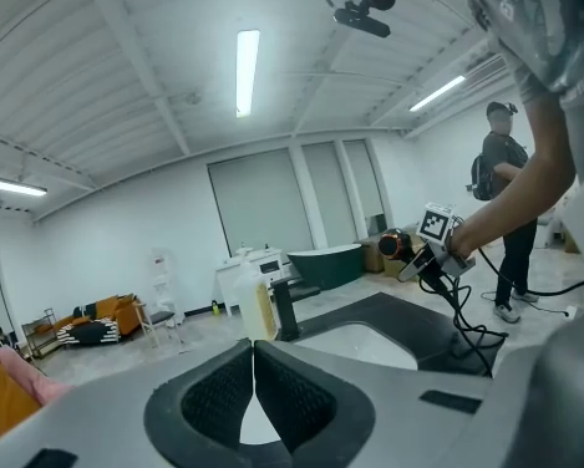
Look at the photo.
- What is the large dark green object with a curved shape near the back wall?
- A bathtub.
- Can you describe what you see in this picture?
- A wide-angle view of a bright white room shows a sink with a black faucet beyond your gripper, a dark green tub and an orange sofa in the background, and a person's arm and a standing man on the right.
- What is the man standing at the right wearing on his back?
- He is wearing a backpack on his back.
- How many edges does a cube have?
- A cube has twelve edges.
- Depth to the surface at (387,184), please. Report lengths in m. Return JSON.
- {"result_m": 3.87}
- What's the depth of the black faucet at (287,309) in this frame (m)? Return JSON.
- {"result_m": 0.56}
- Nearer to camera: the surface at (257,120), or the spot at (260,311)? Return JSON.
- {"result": "spot at (260,311)"}
